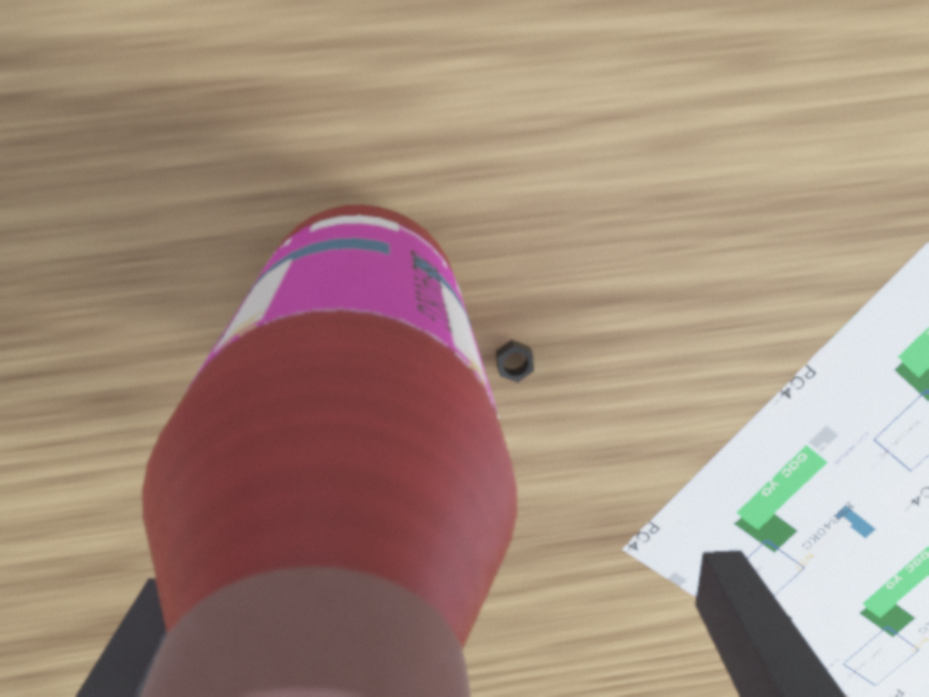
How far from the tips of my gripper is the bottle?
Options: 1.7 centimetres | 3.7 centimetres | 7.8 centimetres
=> 7.8 centimetres
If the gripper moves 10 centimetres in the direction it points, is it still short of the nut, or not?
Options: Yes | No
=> No
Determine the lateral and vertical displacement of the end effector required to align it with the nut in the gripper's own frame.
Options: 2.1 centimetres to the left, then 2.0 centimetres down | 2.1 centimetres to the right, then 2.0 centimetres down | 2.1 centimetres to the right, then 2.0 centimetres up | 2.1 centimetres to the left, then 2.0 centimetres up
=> 2.1 centimetres to the right, then 2.0 centimetres up
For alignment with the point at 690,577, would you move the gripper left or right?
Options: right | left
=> right
